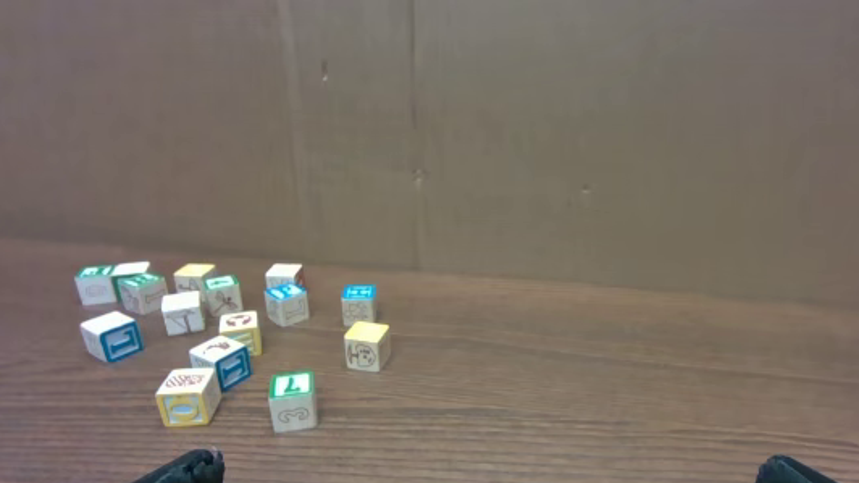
width across the green-faced cube at pixel [291, 393]: 3cm.
distant one of the green-faced cube at pixel [291, 393], the white cube at pixel [180, 306]: The white cube.
